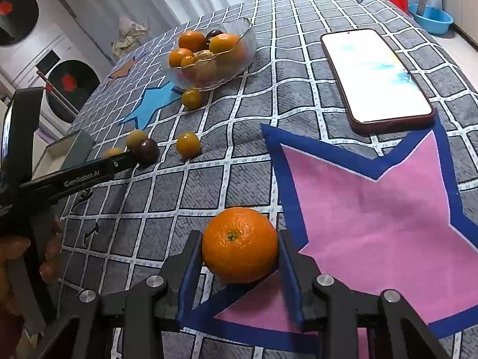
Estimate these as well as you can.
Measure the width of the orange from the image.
Looks like 3.6 cm.

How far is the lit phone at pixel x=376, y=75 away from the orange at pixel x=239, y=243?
They're about 18.3 cm apart.

